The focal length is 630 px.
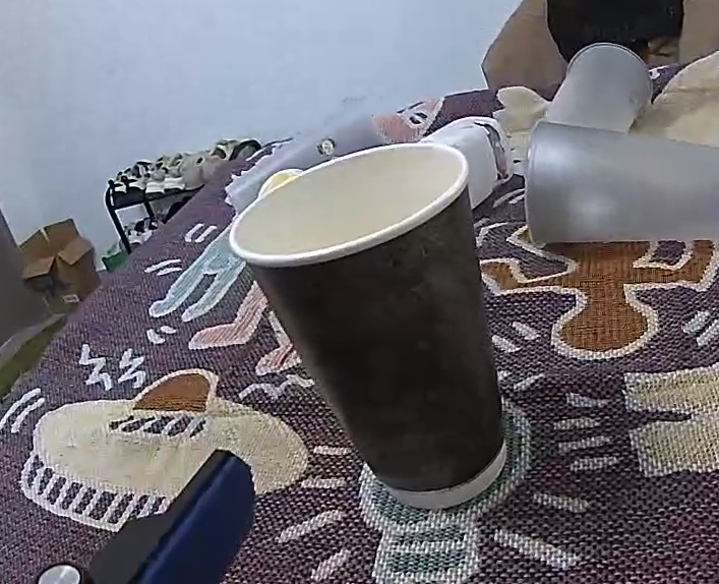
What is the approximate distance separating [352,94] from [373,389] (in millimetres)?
1904

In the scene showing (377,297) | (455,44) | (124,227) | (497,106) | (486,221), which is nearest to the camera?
(377,297)

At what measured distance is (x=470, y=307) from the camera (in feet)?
0.70

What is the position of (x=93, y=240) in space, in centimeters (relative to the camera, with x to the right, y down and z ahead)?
(-124.3, -22.0, 269.5)

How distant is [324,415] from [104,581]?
256mm

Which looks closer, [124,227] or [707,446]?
[707,446]

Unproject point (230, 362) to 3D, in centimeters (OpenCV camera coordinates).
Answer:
(-8.8, 4.7, 41.2)

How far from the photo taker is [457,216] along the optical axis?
195 mm

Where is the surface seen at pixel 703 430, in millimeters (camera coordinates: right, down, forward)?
(144, 62, 233)

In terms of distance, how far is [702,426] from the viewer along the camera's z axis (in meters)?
0.23

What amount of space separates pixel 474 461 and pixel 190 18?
213.6cm

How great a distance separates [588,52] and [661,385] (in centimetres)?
39.3

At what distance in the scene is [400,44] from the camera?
6.102 ft

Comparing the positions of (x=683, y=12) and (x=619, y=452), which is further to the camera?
(x=683, y=12)

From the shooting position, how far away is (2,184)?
2.69m

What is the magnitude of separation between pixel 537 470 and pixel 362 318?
117mm

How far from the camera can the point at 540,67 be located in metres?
1.10

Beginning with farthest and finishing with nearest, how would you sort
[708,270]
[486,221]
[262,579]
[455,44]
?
1. [455,44]
2. [486,221]
3. [708,270]
4. [262,579]

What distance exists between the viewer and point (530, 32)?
3.609 feet

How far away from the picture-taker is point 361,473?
0.29 meters

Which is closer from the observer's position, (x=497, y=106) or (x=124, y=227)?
(x=497, y=106)

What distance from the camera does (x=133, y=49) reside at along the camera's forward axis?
212.7 centimetres

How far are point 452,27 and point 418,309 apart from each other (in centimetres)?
179.6
